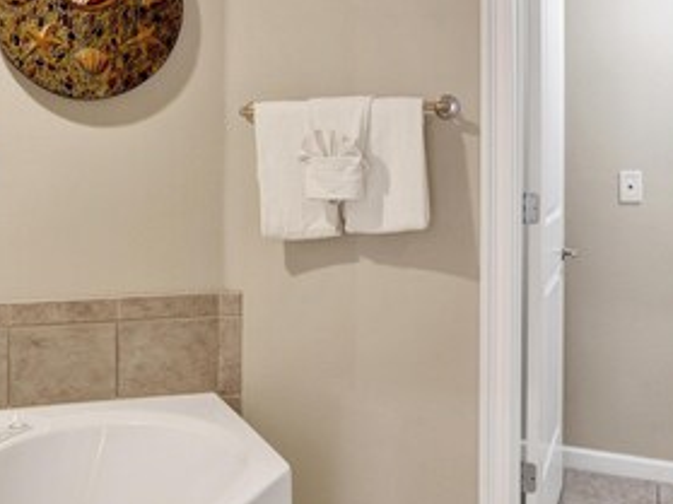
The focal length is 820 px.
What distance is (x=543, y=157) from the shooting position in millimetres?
2514

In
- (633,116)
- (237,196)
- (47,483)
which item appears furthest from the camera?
(633,116)

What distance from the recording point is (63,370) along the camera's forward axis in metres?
2.35

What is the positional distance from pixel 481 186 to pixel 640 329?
1.44 meters

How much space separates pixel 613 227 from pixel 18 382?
235 cm

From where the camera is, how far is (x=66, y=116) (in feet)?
7.50

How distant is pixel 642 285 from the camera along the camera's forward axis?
3.47m

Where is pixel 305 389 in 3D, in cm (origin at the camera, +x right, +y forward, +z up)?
(-11, 255, -41)

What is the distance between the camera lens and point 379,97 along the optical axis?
7.76 ft

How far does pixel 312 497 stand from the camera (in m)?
2.59

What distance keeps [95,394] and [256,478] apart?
0.69 m

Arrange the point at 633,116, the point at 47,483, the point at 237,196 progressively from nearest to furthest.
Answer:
1. the point at 47,483
2. the point at 237,196
3. the point at 633,116

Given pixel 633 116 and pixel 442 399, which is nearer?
pixel 442 399

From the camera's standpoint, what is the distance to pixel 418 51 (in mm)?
2356

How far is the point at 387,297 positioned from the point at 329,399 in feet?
1.17

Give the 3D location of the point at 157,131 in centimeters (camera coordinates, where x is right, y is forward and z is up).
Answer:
(-54, 242, 36)

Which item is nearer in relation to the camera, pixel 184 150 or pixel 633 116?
pixel 184 150

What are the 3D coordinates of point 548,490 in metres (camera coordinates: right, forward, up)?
(0.62, 2.79, -0.72)

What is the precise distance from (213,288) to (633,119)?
183 cm

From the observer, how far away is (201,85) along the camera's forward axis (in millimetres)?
2466

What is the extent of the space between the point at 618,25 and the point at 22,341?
99.8 inches

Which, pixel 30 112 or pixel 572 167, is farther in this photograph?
pixel 572 167

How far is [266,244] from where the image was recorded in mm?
2533
